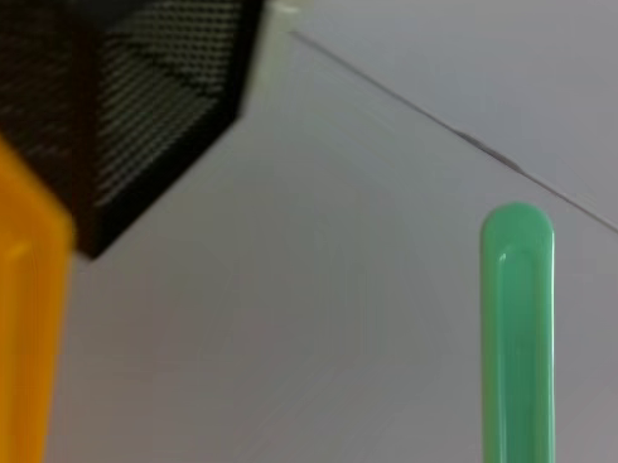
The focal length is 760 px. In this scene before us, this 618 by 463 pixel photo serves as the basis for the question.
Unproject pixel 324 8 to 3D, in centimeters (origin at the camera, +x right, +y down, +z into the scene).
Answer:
(1.2, -16.5, 57.1)

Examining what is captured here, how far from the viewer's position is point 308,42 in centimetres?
54.2

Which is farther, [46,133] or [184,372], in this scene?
[184,372]

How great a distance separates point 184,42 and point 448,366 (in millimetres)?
276

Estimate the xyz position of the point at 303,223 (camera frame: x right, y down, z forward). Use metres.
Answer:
(-0.003, -0.004, 0.442)

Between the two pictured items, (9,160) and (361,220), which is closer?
(9,160)

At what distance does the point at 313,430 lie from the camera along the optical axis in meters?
0.371

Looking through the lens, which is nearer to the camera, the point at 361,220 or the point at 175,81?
the point at 175,81

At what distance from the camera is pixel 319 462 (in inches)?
14.28

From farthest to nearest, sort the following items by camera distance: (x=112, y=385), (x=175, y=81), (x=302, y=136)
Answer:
(x=302, y=136) > (x=112, y=385) > (x=175, y=81)

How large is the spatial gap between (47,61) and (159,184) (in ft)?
0.183

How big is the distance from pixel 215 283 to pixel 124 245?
5.1 cm

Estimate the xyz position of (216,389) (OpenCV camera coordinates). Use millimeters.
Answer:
(-45, 76, 368)

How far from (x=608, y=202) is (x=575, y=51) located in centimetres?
16.0

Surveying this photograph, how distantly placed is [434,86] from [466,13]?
104 mm

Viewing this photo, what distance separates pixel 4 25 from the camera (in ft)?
0.480

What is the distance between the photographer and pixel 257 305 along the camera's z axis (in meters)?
0.402

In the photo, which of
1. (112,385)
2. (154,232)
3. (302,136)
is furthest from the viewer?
(302,136)

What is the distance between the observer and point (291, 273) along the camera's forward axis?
42.0 cm

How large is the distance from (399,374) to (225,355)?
9.4 centimetres

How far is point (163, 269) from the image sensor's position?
0.398m

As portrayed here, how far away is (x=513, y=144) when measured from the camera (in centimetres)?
54.0

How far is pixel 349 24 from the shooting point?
0.567 meters
